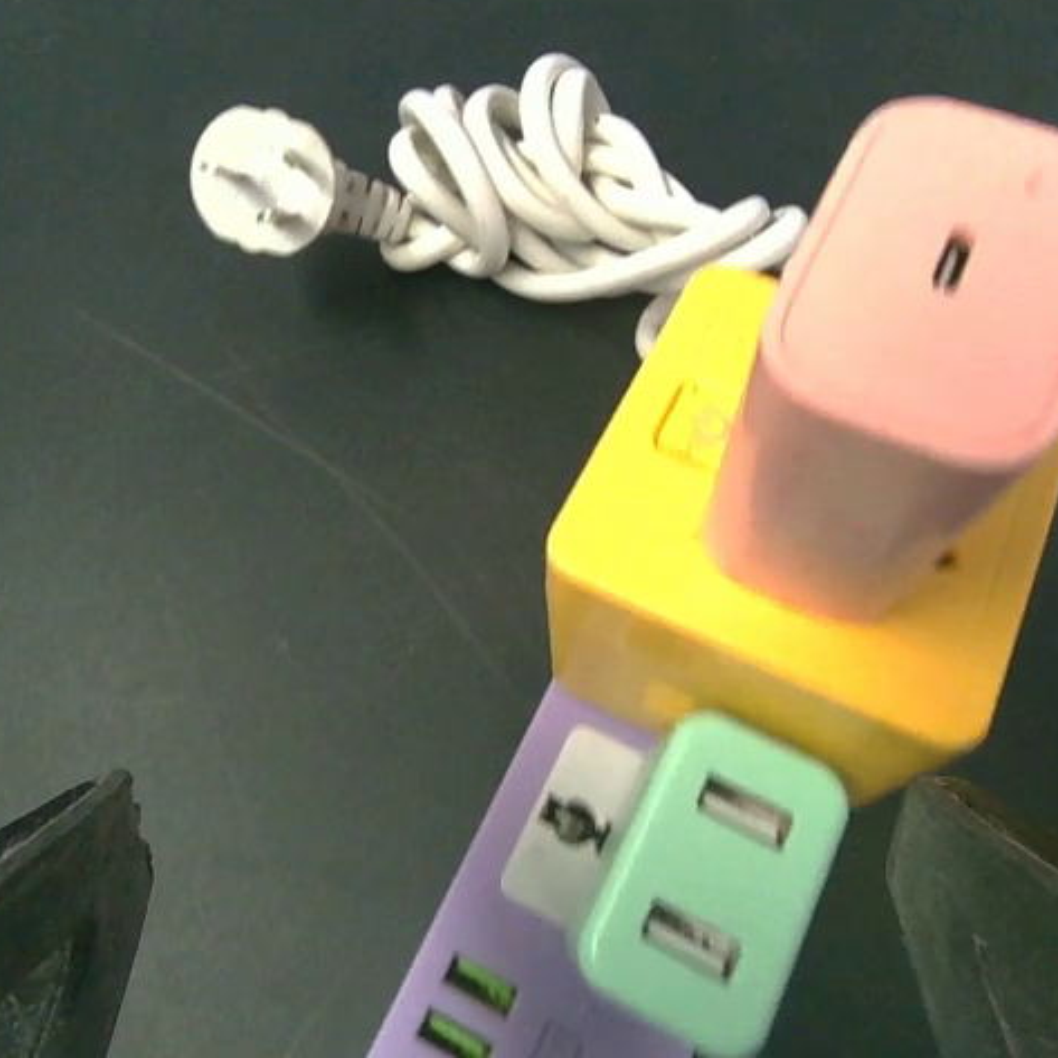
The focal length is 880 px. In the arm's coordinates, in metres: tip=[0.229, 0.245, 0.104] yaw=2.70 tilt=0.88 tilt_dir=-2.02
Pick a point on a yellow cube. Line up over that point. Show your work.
Yellow cube: at (656, 638)
Spot straight below the gripper: (519, 864)
Offset right in the image ≈ 0.019 m
Offset up in the image ≈ 0.027 m
Image right, in the arm's axes = (cos(yaw), sin(yaw)) = (cos(2.70), sin(2.70)) = (-0.904, 0.427)
Image up, in the arm's axes = (-sin(yaw), cos(yaw)) = (-0.427, -0.904)
Move = offset right × image right + offset up × image up = 0.019 × (-0.904, 0.427) + 0.027 × (-0.427, -0.904) = (-0.029, -0.016) m
Goal = tip + move = (0.229, 0.245) + (-0.029, -0.016) = (0.200, 0.229) m
Distance to move = √((-0.029)² + (-0.016)²) = 0.033 m
Lined up already (within 0.02 m)? 0.033 ≥ 0.02, so no
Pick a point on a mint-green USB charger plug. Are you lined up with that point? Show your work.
Mint-green USB charger plug: at (692, 929)
Spot straight below the gripper: (519, 864)
Offset right in the image ≈ 0.023 m
Offset up in the image ≈ -0.010 m
Image right, in the arm's axes = (cos(yaw), sin(yaw)) = (cos(2.70), sin(2.70)) = (-0.904, 0.427)
Image up, in the arm's axes = (-sin(yaw), cos(yaw)) = (-0.427, -0.904)
Move = offset right × image right + offset up × image up = 0.023 × (-0.904, 0.427) + (-0.010) × (-0.427, -0.904) = (-0.017, 0.019) m
Goal = tip + move = (0.229, 0.245) + (-0.017, 0.019) = (0.212, 0.264) m
Distance to move = √((-0.017)² + 0.019²) = 0.025 m
Lined up (within 0.02 m)? 0.025 ≥ 0.02, so no
